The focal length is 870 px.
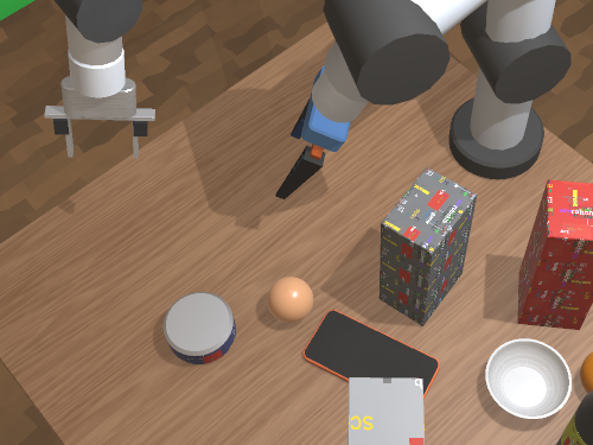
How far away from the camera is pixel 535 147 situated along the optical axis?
45.50 inches

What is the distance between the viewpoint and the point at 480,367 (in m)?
1.036

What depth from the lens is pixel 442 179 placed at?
0.962 meters

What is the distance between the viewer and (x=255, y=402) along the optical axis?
1.034 meters

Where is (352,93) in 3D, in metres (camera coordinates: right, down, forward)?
(0.058, -0.133, 0.901)

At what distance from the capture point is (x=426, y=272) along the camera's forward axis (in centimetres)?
95.5

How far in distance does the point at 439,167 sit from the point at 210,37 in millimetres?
1466

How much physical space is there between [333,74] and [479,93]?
27.6 cm

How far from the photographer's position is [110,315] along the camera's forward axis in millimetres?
1109

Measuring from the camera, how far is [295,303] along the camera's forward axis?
41.05 inches

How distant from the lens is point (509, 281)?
1.093 meters

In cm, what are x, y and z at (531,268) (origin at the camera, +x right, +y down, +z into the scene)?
(26.6, 5.2, 97.9)

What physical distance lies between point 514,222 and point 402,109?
0.237m
